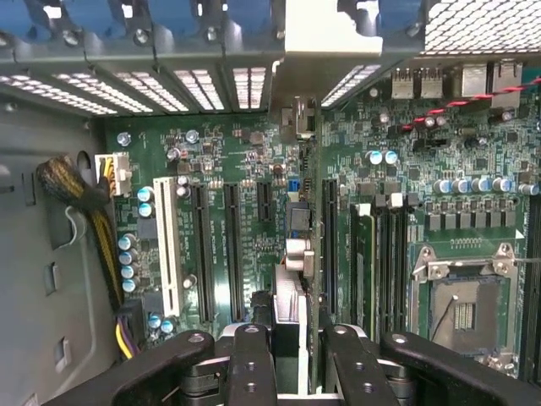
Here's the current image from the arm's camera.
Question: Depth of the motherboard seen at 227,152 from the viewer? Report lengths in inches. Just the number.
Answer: 8.3

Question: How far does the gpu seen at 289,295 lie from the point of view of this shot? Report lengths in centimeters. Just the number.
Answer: 13.0

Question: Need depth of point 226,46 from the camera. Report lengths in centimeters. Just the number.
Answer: 10.0

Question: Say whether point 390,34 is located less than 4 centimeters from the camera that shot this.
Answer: No

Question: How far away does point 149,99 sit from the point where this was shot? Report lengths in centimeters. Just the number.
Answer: 15.8

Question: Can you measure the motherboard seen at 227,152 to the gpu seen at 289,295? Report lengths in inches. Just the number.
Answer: 4.4

